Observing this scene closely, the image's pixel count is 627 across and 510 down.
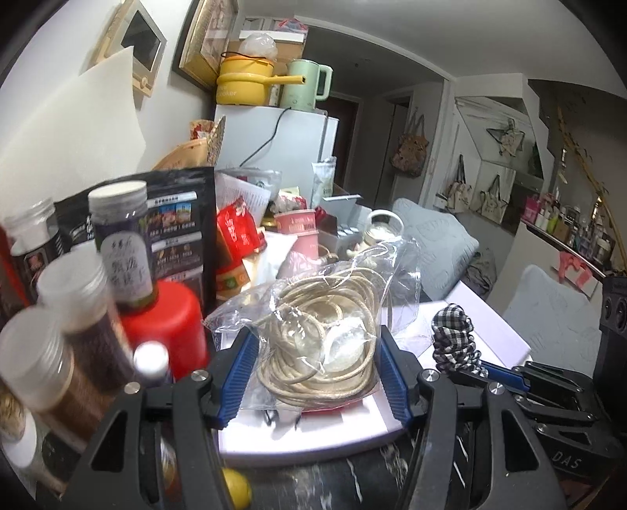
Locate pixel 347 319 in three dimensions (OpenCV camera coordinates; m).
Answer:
(0.017, 0.026, 0.115)

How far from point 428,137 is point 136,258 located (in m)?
2.328

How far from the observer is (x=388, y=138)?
280.0 centimetres

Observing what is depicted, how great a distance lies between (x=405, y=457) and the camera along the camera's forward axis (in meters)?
0.230

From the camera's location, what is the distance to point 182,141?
0.682 metres

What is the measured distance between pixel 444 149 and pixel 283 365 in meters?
2.178

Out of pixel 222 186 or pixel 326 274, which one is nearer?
pixel 326 274

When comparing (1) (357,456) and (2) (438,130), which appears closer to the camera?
(1) (357,456)

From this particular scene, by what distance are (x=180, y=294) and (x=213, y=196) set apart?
0.470 ft

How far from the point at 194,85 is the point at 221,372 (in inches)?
38.35

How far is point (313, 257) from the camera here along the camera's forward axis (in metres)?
0.469

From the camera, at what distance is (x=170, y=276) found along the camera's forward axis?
27.7 centimetres

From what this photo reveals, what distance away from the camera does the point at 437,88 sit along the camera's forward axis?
4.923 ft

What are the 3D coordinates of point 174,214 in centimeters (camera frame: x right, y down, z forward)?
(-17.2, -6.4, 26.1)

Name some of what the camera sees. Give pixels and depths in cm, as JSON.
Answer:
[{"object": "red canister", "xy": [169, 326], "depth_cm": 19.4}, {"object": "fridge", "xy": [278, 139], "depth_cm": 86.7}]

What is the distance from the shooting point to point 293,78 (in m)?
0.676

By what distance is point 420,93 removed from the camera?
178.7 cm

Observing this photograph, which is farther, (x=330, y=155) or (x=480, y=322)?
(x=330, y=155)
